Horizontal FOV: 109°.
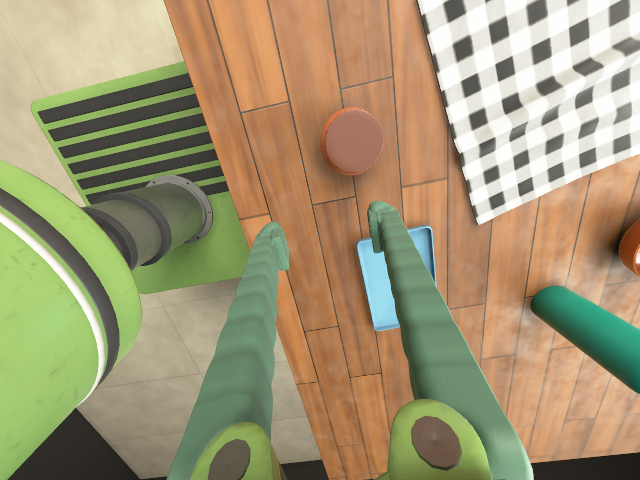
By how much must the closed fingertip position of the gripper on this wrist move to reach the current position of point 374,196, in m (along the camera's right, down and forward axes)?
(0.090, -0.069, 0.175)

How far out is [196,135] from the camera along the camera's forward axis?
58.4cm

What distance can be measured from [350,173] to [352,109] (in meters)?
0.09

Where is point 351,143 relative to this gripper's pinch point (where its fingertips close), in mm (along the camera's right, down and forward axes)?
(37, -126, 84)

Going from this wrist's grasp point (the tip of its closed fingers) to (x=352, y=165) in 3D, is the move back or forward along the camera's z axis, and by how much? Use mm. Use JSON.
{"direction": "forward", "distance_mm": 95}

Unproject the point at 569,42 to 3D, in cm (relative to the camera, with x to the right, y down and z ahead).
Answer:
(35.2, -27.9, 32.3)

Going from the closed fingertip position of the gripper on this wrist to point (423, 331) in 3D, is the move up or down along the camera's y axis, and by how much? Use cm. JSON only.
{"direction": "down", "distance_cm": 3.9}

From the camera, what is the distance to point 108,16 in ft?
2.96

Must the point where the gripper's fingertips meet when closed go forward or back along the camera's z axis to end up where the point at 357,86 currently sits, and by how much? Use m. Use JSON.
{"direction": "forward", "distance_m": 0.114}

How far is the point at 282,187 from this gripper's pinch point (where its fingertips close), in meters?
0.20

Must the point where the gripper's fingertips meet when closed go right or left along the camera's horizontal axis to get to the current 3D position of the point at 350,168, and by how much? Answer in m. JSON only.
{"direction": "right", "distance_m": 0.037}

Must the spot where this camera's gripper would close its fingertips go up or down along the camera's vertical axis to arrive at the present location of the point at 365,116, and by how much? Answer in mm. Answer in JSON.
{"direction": "up", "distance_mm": 157}

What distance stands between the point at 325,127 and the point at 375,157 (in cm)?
8.6

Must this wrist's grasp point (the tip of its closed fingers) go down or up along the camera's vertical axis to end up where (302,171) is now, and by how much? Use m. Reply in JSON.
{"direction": "up", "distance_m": 0.110}

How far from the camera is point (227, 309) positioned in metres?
1.42

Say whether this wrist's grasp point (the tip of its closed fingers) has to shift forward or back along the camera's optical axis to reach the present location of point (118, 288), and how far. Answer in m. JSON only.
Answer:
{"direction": "forward", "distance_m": 0.039}

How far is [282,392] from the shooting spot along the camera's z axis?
5.573 feet

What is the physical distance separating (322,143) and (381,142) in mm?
86

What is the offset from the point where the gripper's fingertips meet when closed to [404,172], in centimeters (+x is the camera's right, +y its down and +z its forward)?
(13.8, -10.8, 16.0)

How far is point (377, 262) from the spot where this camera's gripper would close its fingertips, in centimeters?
25.1
